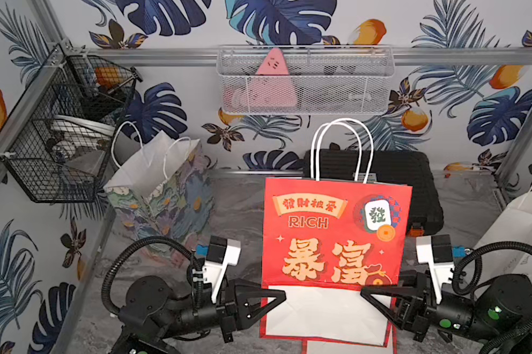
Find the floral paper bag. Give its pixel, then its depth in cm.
(164, 182), 85.7 cm
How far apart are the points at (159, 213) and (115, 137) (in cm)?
18.2
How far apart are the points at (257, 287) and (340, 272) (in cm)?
13.1
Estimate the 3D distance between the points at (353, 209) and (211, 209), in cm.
61.5
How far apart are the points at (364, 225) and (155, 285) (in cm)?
30.7
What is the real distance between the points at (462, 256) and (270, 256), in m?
0.27
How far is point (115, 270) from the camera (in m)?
0.47
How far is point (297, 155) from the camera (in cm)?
124.2
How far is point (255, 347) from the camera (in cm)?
90.1
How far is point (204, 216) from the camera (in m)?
1.08
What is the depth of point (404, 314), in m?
0.58
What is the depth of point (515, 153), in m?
1.17
